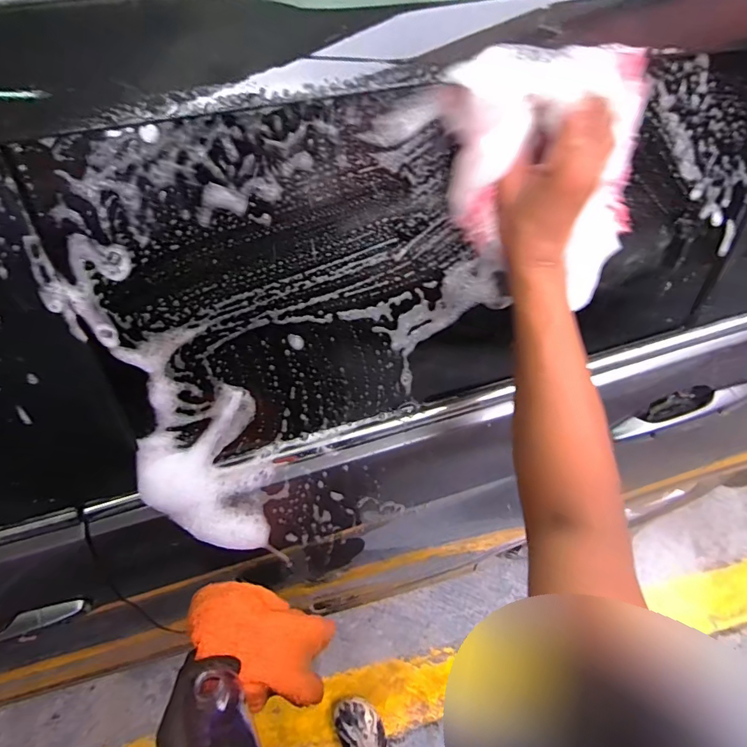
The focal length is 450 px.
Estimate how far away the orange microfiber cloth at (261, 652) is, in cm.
47.7
